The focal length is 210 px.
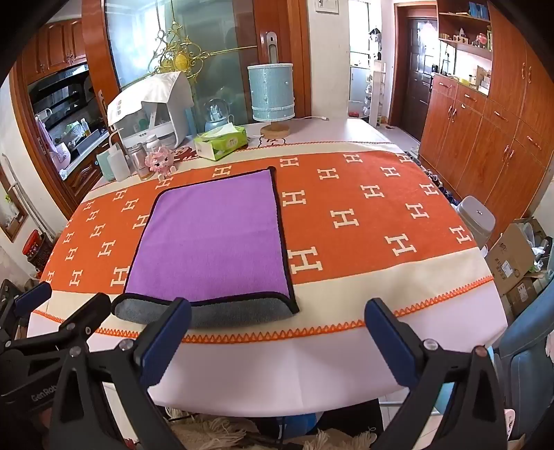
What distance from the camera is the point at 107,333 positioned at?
24.7 centimetres

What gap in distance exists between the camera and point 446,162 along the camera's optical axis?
143.7 centimetres

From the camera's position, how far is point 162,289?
0.299m

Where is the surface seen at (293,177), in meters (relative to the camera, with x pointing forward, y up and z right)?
(0.472, 0.140, 0.035)

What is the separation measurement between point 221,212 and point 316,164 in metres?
0.264

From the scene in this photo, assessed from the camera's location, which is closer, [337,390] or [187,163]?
[337,390]

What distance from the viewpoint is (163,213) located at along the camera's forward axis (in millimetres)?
418

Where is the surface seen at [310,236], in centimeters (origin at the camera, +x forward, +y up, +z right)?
(35.5, 0.3, 5.5)

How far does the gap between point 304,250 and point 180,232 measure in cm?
23.5

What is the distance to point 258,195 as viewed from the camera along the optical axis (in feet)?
1.401

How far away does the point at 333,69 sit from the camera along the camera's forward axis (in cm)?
60.2

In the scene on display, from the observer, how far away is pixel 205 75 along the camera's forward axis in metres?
0.613

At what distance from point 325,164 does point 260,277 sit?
34.4 cm

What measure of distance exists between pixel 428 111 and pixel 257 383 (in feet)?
8.067

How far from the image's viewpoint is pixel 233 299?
0.858 feet

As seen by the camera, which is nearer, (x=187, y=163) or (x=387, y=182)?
(x=387, y=182)
